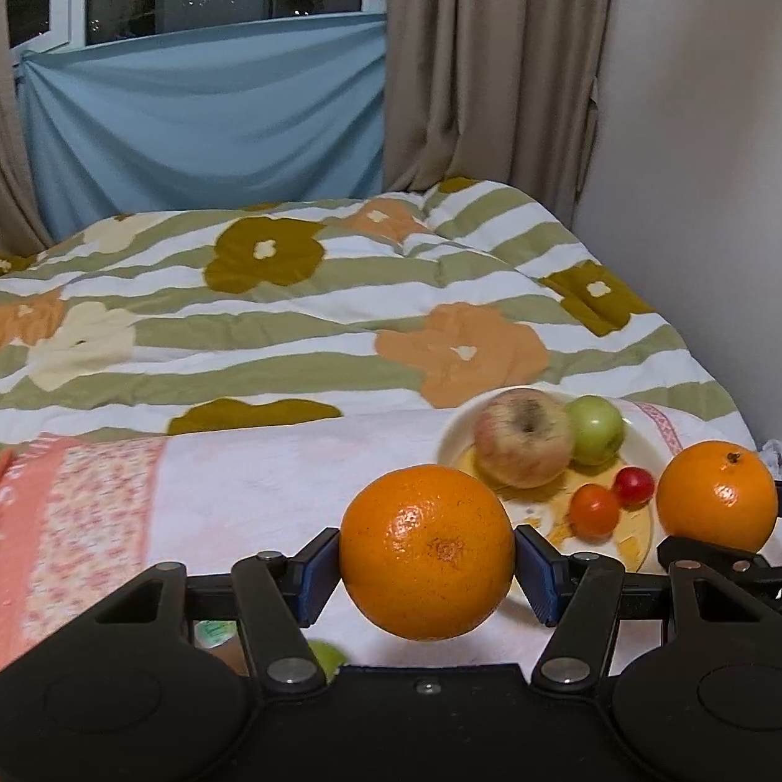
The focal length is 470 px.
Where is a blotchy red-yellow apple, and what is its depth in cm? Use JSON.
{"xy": [523, 435], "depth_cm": 30.7}
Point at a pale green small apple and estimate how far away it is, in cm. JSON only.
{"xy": [595, 429], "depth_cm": 33.8}
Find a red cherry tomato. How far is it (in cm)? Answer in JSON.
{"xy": [633, 485], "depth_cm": 32.9}
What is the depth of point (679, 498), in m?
0.18
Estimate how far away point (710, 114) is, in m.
0.74
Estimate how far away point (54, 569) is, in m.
0.25
